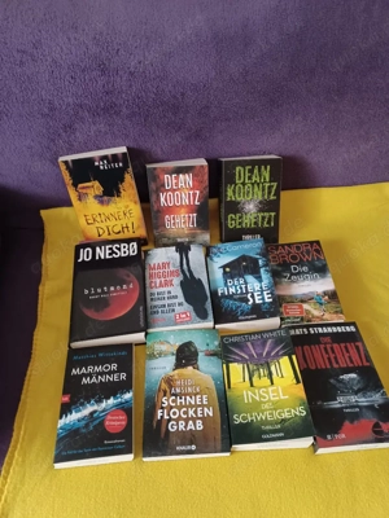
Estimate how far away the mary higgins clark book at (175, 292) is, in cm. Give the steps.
Edge pixels: (180, 243), (180, 329)
True size ≈ 16.9 cm
Size in pixels = 329 - 243 = 86 px
Focal length ≈ 370 px
Distance from the camera = focal length * true size / size in pixels = 370 * 16.9 / 86 = 72.7 cm
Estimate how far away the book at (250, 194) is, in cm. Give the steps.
Edge pixels: (250, 156), (250, 238)
True size ≈ 17.2 cm
Size in pixels = 238 - 156 = 82 px
Distance from the camera = focal length * true size / size in pixels = 370 * 17.2 / 82 = 77.6 cm
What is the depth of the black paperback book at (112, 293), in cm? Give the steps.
Edge pixels: (107, 240), (107, 344)
True size ≈ 20.4 cm
Size in pixels = 344 - 240 = 104 px
Distance from the camera = focal length * true size / size in pixels = 370 * 20.4 / 104 = 72.6 cm
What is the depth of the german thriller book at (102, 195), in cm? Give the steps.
Edge pixels: (92, 151), (113, 239)
True size ≈ 18.1 cm
Size in pixels = sqrt((113 - 92)^2 + (239 - 151)^2) = 90 px
Distance from the camera = focal length * true size / size in pixels = 370 * 18.1 / 90 = 74.4 cm
